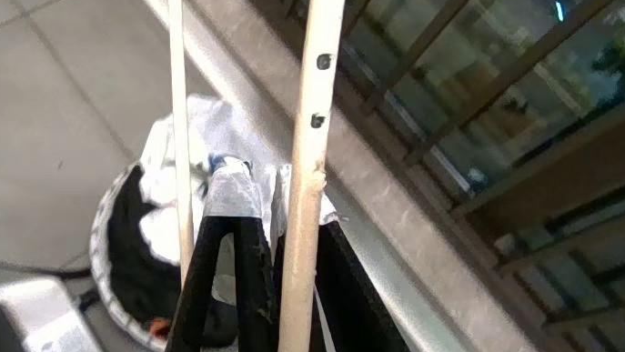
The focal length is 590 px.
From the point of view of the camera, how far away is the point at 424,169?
1.113 metres

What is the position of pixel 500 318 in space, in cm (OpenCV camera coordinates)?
(32.6, 25.4, 109.7)

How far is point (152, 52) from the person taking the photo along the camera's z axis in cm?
138.3

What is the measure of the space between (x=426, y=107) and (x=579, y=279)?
36.5 centimetres

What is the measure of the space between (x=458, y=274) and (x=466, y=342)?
120 mm

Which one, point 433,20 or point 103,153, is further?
point 103,153

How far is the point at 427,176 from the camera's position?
1111mm

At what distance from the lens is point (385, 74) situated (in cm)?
108.4

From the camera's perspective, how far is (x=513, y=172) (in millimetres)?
952

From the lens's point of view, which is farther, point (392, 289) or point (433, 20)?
point (392, 289)

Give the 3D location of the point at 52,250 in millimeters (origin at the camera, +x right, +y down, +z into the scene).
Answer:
(-539, 154, 1152)

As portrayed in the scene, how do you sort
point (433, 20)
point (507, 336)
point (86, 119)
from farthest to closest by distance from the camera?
point (86, 119) > point (507, 336) > point (433, 20)

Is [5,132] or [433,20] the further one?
[5,132]

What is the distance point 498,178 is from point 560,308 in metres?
0.258

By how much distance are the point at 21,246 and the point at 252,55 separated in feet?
2.011

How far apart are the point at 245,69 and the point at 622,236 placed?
27.41 inches

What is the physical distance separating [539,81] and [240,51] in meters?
0.544

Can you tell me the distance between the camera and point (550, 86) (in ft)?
2.833

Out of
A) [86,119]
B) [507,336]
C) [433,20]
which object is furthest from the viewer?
[86,119]

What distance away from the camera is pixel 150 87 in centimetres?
135.0

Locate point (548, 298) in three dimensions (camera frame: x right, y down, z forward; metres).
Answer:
(0.398, 0.213, 1.082)

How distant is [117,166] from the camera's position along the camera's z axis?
4.127ft

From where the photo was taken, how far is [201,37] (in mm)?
1274
